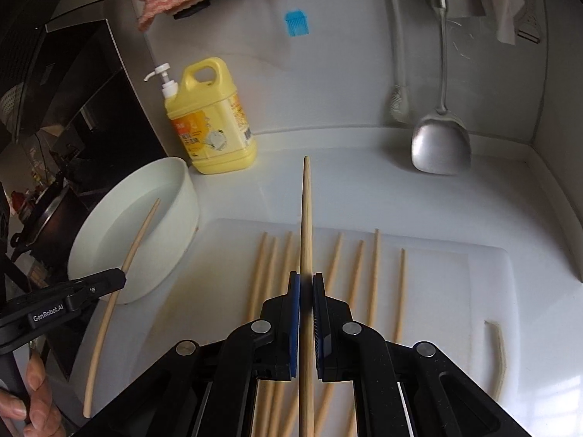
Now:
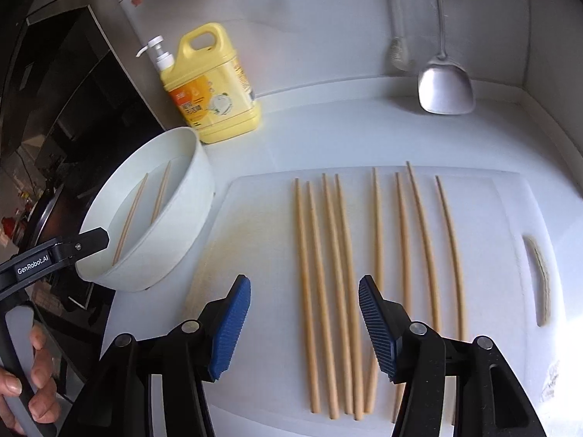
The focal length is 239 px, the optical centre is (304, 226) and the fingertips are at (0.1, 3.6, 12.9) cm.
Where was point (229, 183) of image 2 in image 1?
[210, 222]
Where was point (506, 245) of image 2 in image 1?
[461, 332]
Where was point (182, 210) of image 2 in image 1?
[162, 240]
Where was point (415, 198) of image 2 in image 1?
[372, 271]
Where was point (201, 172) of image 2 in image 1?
[186, 206]
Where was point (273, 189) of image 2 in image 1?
[244, 239]
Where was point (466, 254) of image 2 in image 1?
[408, 337]
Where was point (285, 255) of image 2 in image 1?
[238, 310]
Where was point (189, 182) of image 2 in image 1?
[172, 215]
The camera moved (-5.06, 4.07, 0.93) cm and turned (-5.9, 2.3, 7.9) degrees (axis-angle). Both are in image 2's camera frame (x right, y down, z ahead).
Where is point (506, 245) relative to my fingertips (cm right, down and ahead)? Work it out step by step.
Match in image 1: (461, 332)
Lens distortion: too large to triangulate
Estimated depth ≈ 16.8 cm
Right of the camera ≈ 19.4 cm
Down from the camera ≈ 1.8 cm
Offset = (right, down, depth) − fingertips = (19.4, 1.8, 16.8) − (0.1, 3.6, 12.9) = (19.3, -1.8, 3.9) cm
Is that point where the fingertips would close? no
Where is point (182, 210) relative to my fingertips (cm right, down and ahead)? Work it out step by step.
Match in image 1: (162, 240)
Lens distortion: too large to triangulate
Estimated depth ≈ 24.3 cm
Right of the camera ≈ -13.8 cm
Down from the camera ≈ -1.8 cm
Offset = (right, down, depth) − fingertips = (-13.8, -1.8, 24.3) − (0.1, 3.6, 12.9) = (-13.9, -5.4, 11.4) cm
Is that point where the fingertips would close? no
